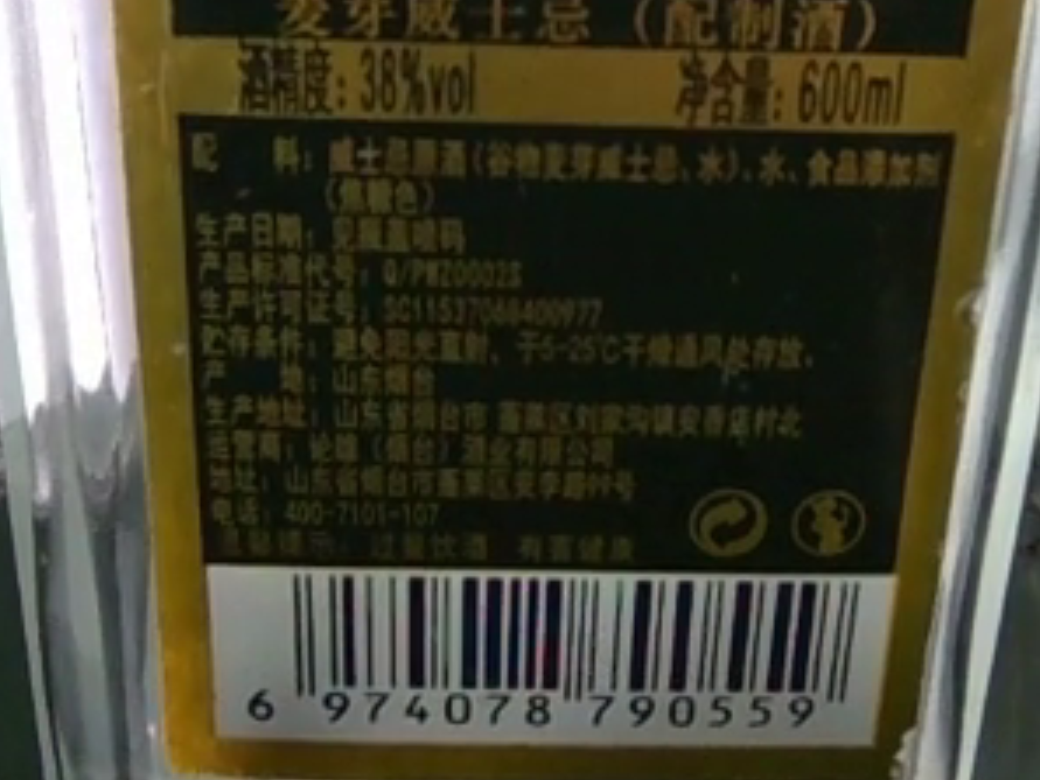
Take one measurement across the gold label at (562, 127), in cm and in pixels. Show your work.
Physical span ≈ 4.4 cm
Edge pixels: (123, 112), (998, 143)
Apparent span = √((998 - 123)² + (143 - 112)²) = 876 px
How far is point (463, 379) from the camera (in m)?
0.079
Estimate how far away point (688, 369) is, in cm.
8.0
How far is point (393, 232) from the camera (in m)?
0.076
